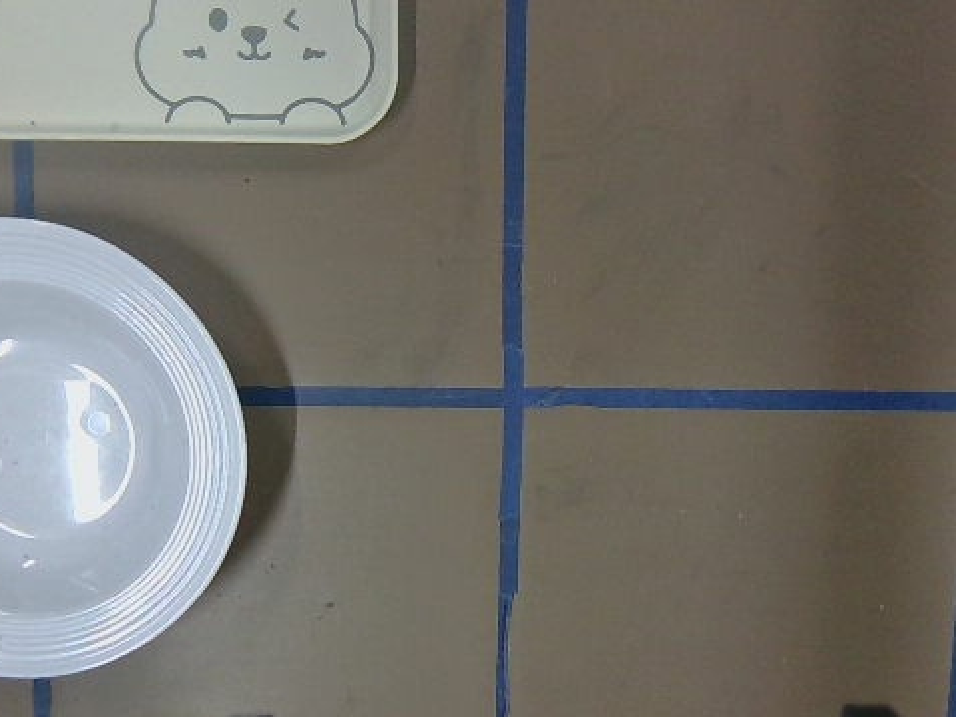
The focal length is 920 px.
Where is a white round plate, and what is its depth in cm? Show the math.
Position in the image: (44, 429)
Opposite edges: (43, 224), (43, 676)
Size in pixels = 676 − 224 = 452 px
Actual size ≈ 22.0 cm
Depth = focal length × actual size / size in pixels = 920 × 22.0 / 452 = 44.8 cm
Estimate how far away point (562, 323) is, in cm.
46.3
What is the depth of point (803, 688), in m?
0.483
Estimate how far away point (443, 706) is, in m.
0.483
